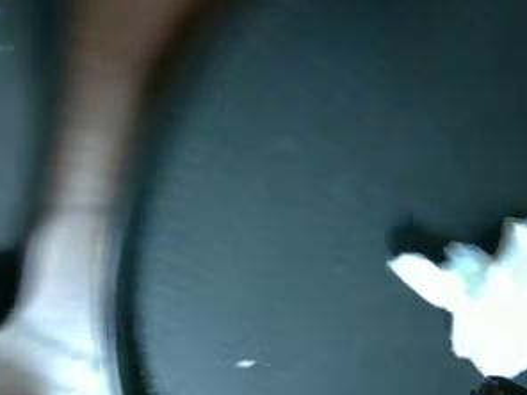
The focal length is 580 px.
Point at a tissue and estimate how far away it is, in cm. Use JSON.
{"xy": [506, 298], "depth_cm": 23.8}
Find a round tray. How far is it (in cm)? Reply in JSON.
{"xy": [364, 96], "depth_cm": 22.8}
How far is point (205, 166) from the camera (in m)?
0.225
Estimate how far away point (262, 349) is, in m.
0.251
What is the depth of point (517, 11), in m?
0.228
